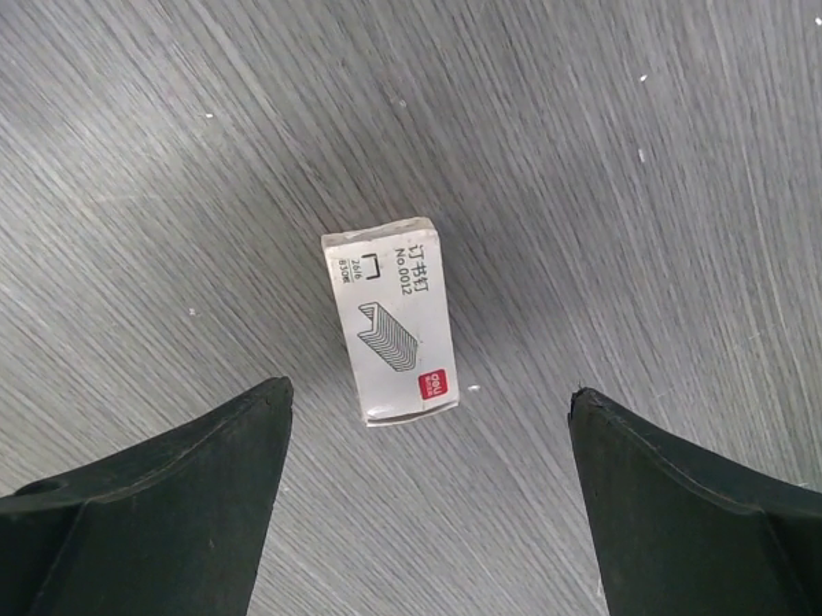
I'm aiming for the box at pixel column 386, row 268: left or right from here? Pretty sure it's left.
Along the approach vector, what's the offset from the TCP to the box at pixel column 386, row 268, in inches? 0.8 inches from the fingertips.
